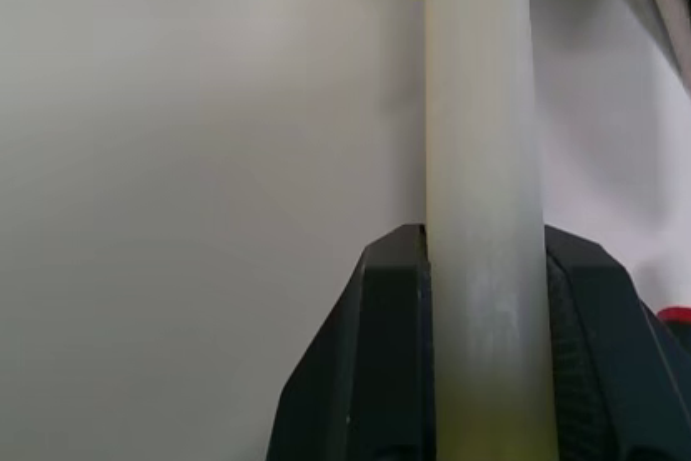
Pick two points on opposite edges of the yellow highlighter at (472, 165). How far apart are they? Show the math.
True span: about 1.5 cm
Endpoints: (425, 168), (538, 162)
Span in pixels = sqrt((538 - 425)^2 + (168 - 162)^2) = 113 px
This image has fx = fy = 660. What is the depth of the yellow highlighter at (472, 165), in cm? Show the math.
Depth = focal length * true span / span in pixels = 660 * 1.5 / 113 = 8.8 cm
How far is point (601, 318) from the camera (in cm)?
6.8
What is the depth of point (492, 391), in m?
0.07
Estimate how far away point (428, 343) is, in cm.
7.2
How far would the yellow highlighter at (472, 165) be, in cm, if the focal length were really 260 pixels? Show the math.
Depth = focal length * true span / span in pixels = 260 * 1.5 / 113 = 3.5 cm
